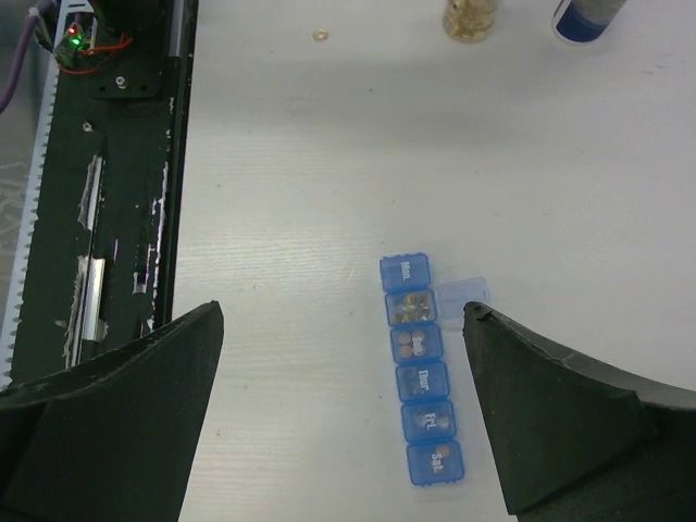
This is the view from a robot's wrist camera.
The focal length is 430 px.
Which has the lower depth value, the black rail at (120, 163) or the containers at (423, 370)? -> the containers
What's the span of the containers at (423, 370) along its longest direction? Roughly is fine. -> about 17 cm
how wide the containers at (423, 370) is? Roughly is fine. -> about 4 cm
